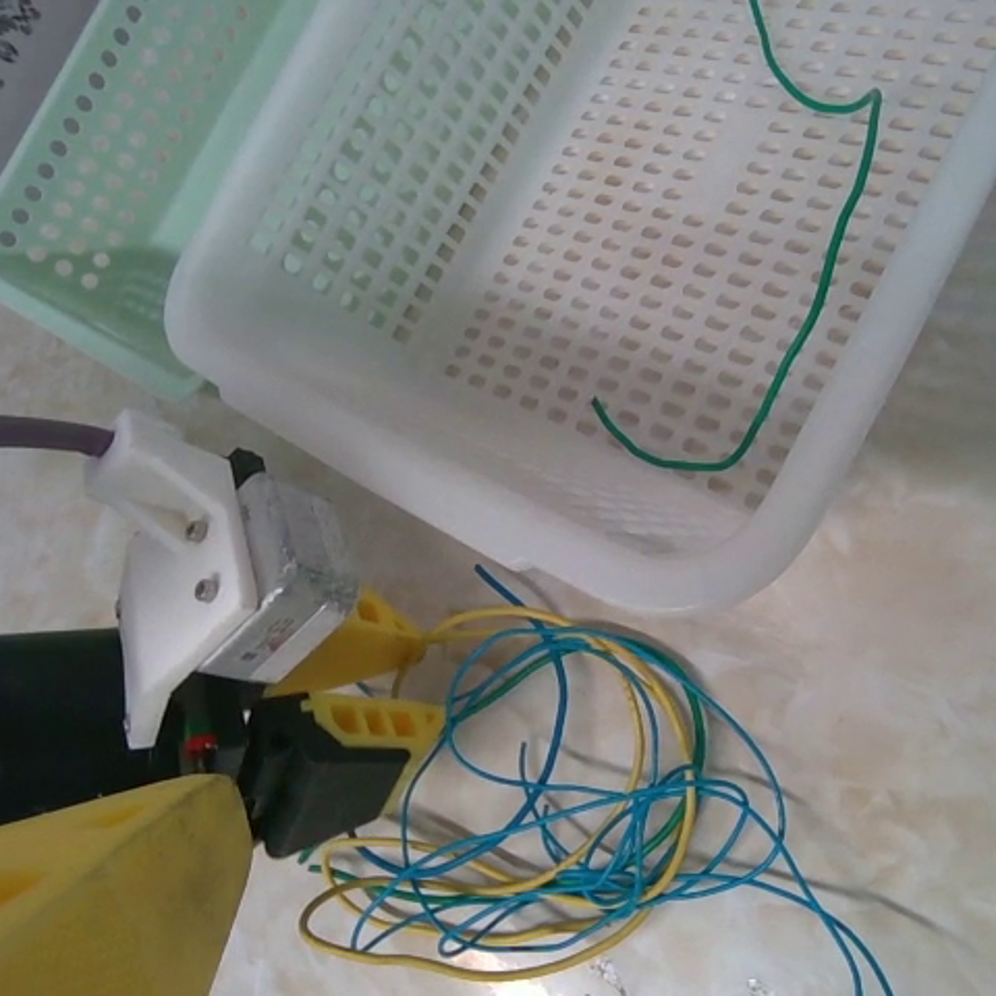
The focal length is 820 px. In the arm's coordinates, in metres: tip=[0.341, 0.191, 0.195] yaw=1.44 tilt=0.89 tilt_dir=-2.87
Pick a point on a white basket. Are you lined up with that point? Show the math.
White basket: pixel (714, 250)
Going straight down, the gripper lands at: (883, 805)
Gap right in the picture: about -0.039 m
Gap up in the picture: about 0.207 m
Picture right, in the arm's axes = (cos(yaw), sin(yaw)) = (cos(1.44), sin(1.44)) = (0.130, 0.991)
Picture up, in the arm's axes = (-sin(yaw), cos(yaw)) = (-0.991, 0.130)
Move = gap right * picture right + gap up * picture up = -0.039 * (0.130, 0.991) + 0.207 * (-0.991, 0.130) = (-0.210, -0.012) m
New position = tip + move = (0.341, 0.191) + (-0.210, -0.012) = (0.131, 0.179) m
Distance to move = sqrt((-0.210)^2 + (-0.012)^2) = 0.210 m
Lined up (within 0.02 m)? 0.210 >= 0.02, so no
